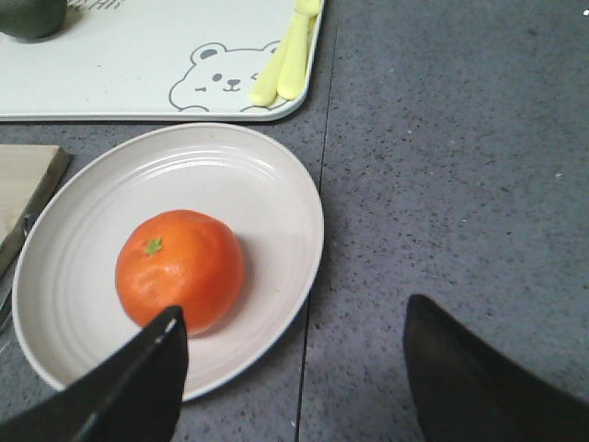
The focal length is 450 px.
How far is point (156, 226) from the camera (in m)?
0.256
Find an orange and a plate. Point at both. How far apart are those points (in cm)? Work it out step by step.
Orange: pixel (180, 260), depth ≈ 23.9 cm
Plate: pixel (227, 172), depth ≈ 34.0 cm
Difference in the image plane ≈ 5.6 cm
Depth difference = 34.0 - 23.9 = 10.1 cm
Total distance = √(difference in the image plane² + depth difference²) = √(5.6² + 10.1²) = 11.5 cm
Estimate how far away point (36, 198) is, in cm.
34.6
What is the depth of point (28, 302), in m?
0.282
